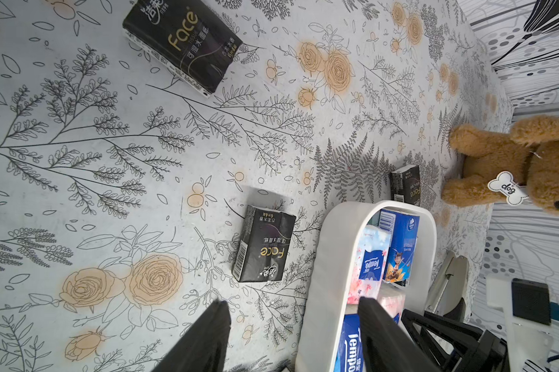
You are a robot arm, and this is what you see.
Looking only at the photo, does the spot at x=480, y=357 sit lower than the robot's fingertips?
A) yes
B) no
A)
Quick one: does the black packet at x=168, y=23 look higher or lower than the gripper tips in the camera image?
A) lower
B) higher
B)
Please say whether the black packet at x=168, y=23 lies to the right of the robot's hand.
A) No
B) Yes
A)
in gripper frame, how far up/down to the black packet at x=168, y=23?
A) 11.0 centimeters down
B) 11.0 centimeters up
B)
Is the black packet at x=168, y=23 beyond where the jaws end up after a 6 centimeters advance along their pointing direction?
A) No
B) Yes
B)
